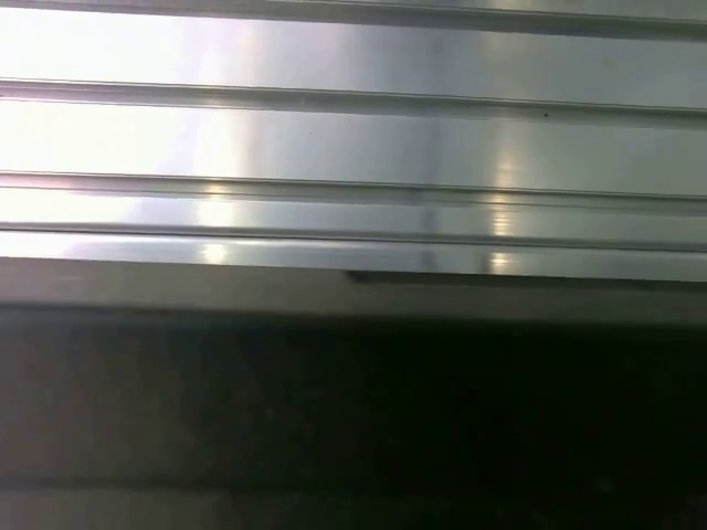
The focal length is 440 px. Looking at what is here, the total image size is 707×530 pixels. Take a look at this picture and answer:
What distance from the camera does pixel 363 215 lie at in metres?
0.20

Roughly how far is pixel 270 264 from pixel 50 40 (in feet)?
0.44

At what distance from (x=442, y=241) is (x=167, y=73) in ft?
0.47

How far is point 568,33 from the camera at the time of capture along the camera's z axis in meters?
0.20

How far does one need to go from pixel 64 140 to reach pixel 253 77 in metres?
0.09

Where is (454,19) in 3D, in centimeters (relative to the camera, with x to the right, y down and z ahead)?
(4.6, -11.3, 19.5)

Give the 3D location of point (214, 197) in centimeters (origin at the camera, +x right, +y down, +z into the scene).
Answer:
(-6.3, -3.3, 19.8)

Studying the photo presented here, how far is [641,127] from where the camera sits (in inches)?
7.93

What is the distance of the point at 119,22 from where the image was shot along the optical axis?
0.619 ft

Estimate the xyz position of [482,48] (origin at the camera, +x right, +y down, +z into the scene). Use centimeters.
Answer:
(5.8, -10.1, 19.6)

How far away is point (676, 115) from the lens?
202 millimetres

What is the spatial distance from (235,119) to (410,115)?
7.8 centimetres

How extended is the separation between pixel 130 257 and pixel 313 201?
3.42 inches

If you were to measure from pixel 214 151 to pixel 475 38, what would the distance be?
0.13m

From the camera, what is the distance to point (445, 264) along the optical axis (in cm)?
20.5

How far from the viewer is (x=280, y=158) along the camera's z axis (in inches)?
7.72

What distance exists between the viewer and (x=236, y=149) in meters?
0.20

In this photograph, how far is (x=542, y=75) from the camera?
0.647 ft
